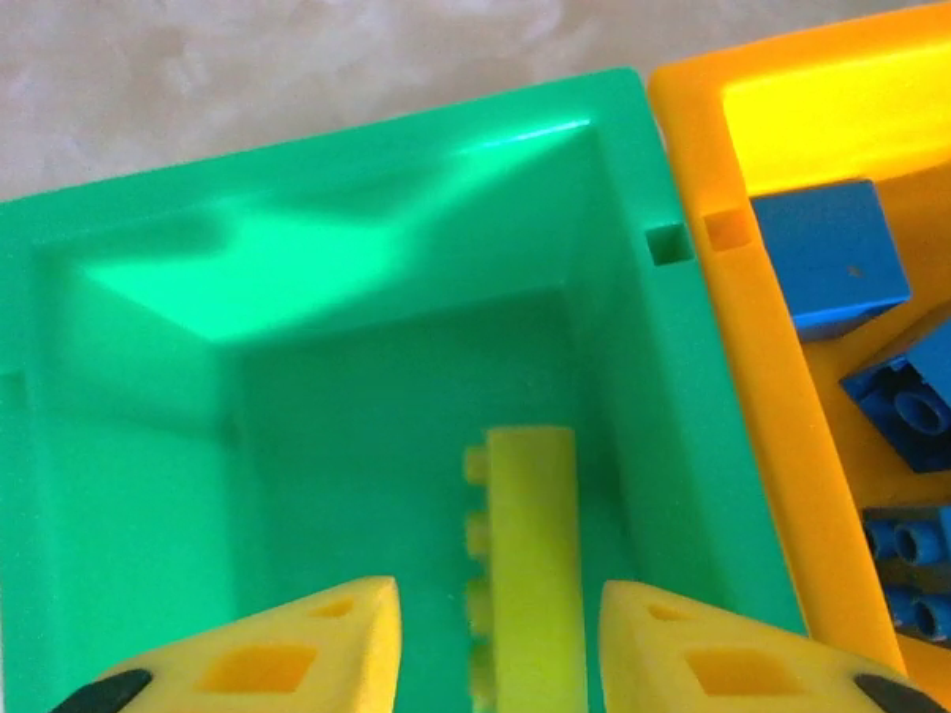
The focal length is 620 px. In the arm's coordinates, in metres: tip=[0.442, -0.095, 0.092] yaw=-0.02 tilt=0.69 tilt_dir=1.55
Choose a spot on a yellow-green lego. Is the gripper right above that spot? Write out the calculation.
Yellow-green lego: pixel (528, 672)
Going straight down, the gripper lands at: (499, 590)
Gap right in the image: about 0.006 m
Gap up in the image: about -0.016 m
Image right, in the arm's axes = (cos(yaw), sin(yaw)) = (cos(-0.02), sin(-0.02)) = (1.000, -0.020)
Image up, in the arm's axes = (-sin(yaw), cos(yaw)) = (0.020, 1.000)
Move = gap right * image right + gap up * image up = 0.006 * (1.000, -0.020) + (-0.016) * (0.020, 1.000) = (0.006, -0.016) m
Goal = tip + move = (0.442, -0.095) + (0.006, -0.016) = (0.448, -0.111) m
Length of the move = sqrt(0.006^2 + (-0.016)^2) = 0.017 m
Lined up (within 0.02 m)? 0.017 < 0.02, so yes
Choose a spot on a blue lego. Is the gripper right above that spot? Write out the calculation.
Blue lego: pixel (935, 399)
Going straight down, the gripper lands at: (499, 590)
Gap right in the image: about 0.103 m
Gap up in the image: about 0.043 m
Image right, in the arm's axes = (cos(yaw), sin(yaw)) = (cos(-0.02), sin(-0.02)) = (1.000, -0.020)
Image up, in the arm's axes = (-sin(yaw), cos(yaw)) = (0.020, 1.000)
Move = gap right * image right + gap up * image up = 0.103 * (1.000, -0.020) + 0.043 * (0.020, 1.000) = (0.104, 0.041) m
Goal = tip + move = (0.442, -0.095) + (0.104, 0.041) = (0.546, -0.054) m
Length of the move = sqrt(0.104^2 + 0.041^2) = 0.112 m
Lined up (within 0.02 m)? 0.112 >= 0.02, so no
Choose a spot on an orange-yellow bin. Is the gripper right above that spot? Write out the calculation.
Orange-yellow bin: pixel (893, 98)
Going straight down, the gripper lands at: (499, 590)
Gap right in the image: about 0.075 m
Gap up in the image: about 0.095 m
Image right, in the arm's axes = (cos(yaw), sin(yaw)) = (cos(-0.02), sin(-0.02)) = (1.000, -0.020)
Image up, in the arm's axes = (-sin(yaw), cos(yaw)) = (0.020, 1.000)
Move = gap right * image right + gap up * image up = 0.075 * (1.000, -0.020) + 0.095 * (0.020, 1.000) = (0.077, 0.093) m
Goal = tip + move = (0.442, -0.095) + (0.077, 0.093) = (0.519, -0.002) m
Length of the move = sqrt(0.077^2 + 0.093^2) = 0.121 m
Lined up (within 0.02 m)? 0.121 >= 0.02, so no
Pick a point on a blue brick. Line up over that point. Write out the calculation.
Blue brick: pixel (945, 584)
Going straight down, the gripper lands at: (499, 590)
Gap right in the image: about 0.098 m
Gap up in the image: about 0.002 m
Image right, in the arm's axes = (cos(yaw), sin(yaw)) = (cos(-0.02), sin(-0.02)) = (1.000, -0.020)
Image up, in the arm's axes = (-sin(yaw), cos(yaw)) = (0.020, 1.000)
Move = gap right * image right + gap up * image up = 0.098 * (1.000, -0.020) + 0.002 * (0.020, 1.000) = (0.098, 0.000) m
Goal = tip + move = (0.442, -0.095) + (0.098, 0.000) = (0.540, -0.095) m
Length of the move = sqrt(0.098^2 + 0.000^2) = 0.098 m
Lined up already (within 0.02 m)? 0.098 >= 0.02, so no
